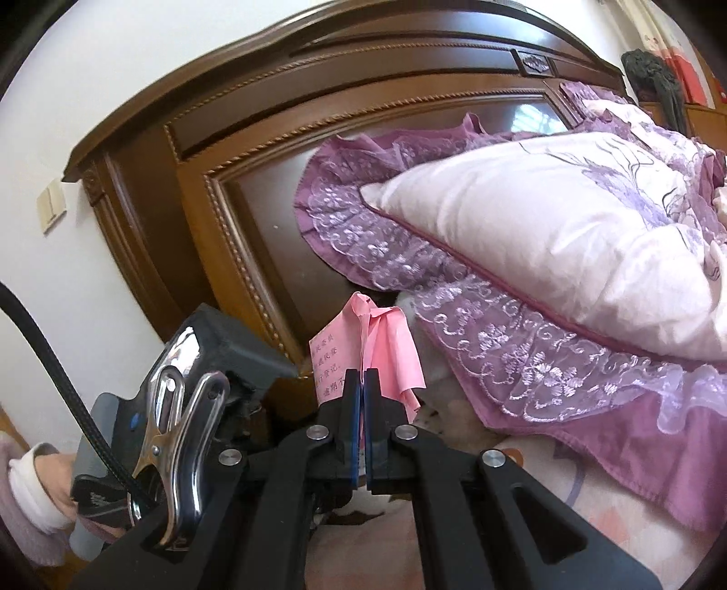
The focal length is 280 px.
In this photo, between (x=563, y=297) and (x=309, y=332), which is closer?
(x=563, y=297)

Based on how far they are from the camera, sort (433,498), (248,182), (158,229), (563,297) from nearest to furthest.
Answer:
(433,498), (563,297), (248,182), (158,229)

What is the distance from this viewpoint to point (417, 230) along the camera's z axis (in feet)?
0.774

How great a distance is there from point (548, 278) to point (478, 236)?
6.1 centimetres

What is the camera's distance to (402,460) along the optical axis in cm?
7.1

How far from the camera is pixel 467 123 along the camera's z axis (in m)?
0.291

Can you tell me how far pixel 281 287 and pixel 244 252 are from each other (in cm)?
5.6

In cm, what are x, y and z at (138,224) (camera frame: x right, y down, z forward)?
(-34.6, -12.2, 32.5)

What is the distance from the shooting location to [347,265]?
28.9 cm

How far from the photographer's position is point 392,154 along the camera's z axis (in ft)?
0.928

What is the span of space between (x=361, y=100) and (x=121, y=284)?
0.485m

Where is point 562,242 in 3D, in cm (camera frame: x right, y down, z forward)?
(12.5, -3.7, 14.0)

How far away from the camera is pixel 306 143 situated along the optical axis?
305mm

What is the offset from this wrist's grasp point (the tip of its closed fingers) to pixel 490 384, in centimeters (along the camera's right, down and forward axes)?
(7.1, 0.9, 1.3)

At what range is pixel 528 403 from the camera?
0.111 metres

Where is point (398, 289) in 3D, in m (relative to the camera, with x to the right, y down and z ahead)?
(0.032, -0.012, 0.246)

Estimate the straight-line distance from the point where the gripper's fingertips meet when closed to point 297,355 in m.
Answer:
0.168

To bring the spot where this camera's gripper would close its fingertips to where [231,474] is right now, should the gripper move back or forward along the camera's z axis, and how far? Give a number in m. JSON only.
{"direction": "back", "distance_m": 0.073}

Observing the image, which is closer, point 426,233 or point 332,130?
point 426,233

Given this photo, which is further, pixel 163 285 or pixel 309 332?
pixel 163 285

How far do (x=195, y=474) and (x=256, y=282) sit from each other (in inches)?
9.48

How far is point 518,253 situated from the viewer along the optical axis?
0.160 meters

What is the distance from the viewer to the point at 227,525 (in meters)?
0.043

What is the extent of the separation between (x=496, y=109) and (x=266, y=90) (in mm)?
394

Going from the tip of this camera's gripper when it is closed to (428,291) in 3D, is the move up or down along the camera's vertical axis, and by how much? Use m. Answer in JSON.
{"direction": "up", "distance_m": 0.045}

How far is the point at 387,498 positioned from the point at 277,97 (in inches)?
20.84

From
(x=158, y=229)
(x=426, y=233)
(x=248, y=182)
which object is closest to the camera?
(x=426, y=233)
